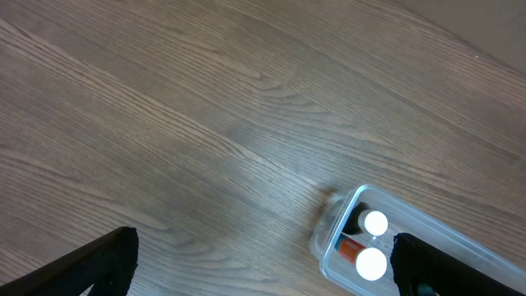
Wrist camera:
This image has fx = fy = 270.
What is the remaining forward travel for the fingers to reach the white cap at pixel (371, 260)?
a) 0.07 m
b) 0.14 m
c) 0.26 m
b) 0.14 m
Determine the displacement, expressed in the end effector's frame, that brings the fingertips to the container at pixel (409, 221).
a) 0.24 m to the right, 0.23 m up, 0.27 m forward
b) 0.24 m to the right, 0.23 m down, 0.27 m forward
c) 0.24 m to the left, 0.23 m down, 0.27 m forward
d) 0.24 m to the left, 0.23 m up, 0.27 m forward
b) 0.24 m to the right, 0.23 m down, 0.27 m forward
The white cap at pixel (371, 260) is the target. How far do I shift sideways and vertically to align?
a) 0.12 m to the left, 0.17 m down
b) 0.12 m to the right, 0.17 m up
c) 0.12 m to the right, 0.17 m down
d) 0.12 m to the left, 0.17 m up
c) 0.12 m to the right, 0.17 m down
